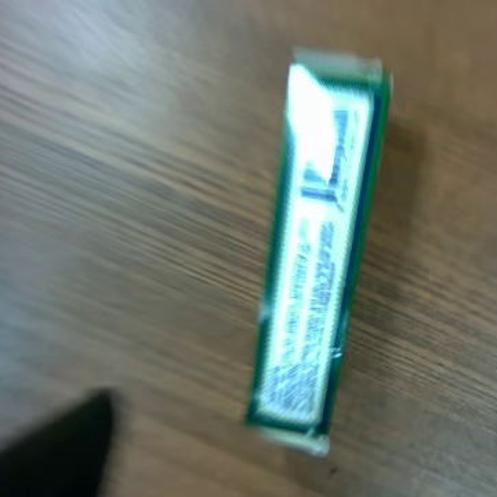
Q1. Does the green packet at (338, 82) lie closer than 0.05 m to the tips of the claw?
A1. Nope.

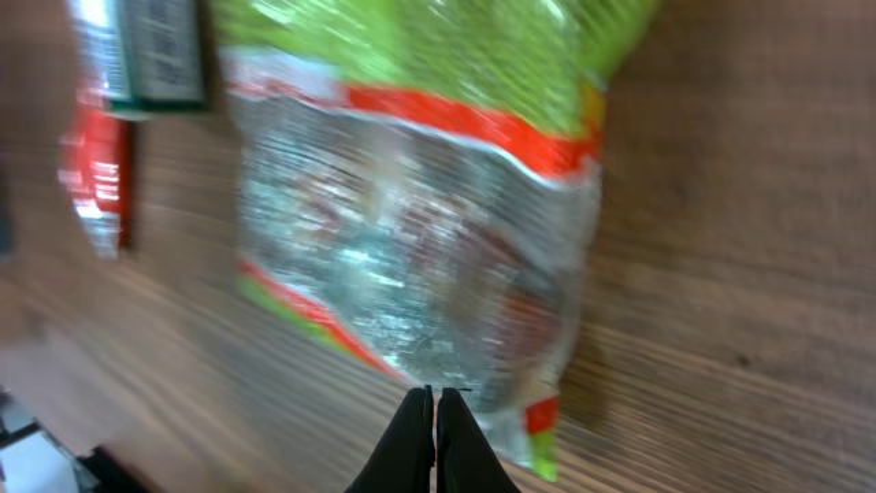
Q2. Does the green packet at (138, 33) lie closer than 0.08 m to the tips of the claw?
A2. Nope.

